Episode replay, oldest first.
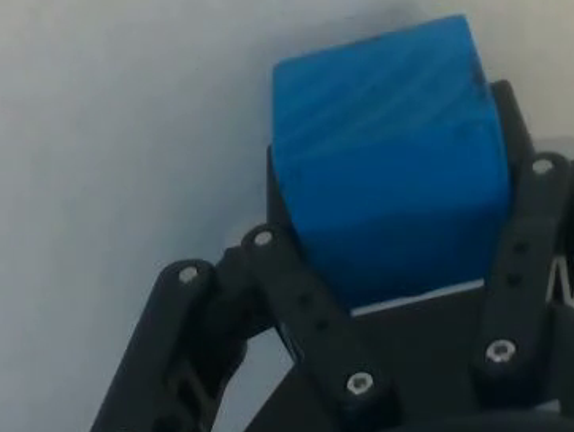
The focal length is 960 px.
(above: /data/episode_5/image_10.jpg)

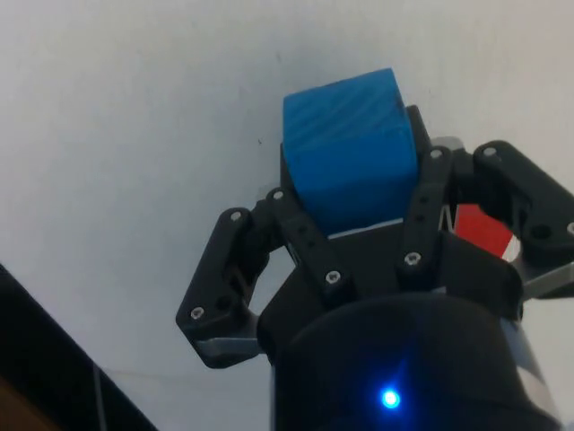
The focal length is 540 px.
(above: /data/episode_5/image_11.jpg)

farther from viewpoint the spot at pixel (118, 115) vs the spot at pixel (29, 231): The spot at pixel (29, 231)
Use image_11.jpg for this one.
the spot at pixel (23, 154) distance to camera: 0.433 m
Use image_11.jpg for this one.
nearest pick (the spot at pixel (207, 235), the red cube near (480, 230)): The red cube near (480, 230)
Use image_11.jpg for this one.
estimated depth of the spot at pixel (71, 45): 0.368 m
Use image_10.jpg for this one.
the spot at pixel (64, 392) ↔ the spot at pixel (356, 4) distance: 0.192 m
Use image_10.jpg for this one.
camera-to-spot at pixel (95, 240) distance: 0.327 m
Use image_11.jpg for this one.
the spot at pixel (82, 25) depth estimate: 0.357 m
